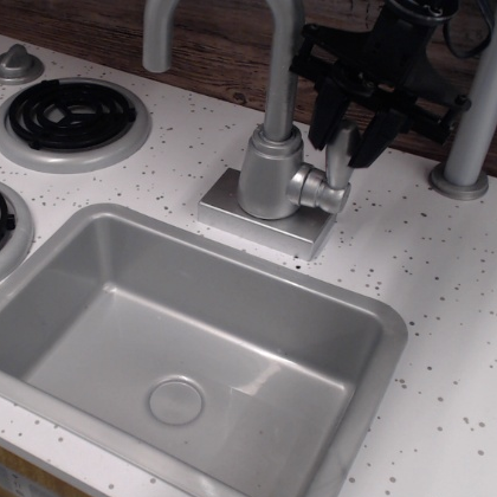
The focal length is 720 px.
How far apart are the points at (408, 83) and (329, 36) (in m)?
0.053
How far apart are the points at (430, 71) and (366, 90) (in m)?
0.036
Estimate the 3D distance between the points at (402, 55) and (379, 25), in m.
0.021
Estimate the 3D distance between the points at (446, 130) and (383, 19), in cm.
7.6
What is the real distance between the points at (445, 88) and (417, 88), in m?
0.018
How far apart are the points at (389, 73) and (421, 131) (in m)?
0.043
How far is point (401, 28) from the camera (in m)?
0.377
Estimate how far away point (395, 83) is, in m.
0.399
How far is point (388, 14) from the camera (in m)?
0.375
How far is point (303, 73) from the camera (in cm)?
43.1
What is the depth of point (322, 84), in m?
0.430
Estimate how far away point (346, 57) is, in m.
0.405
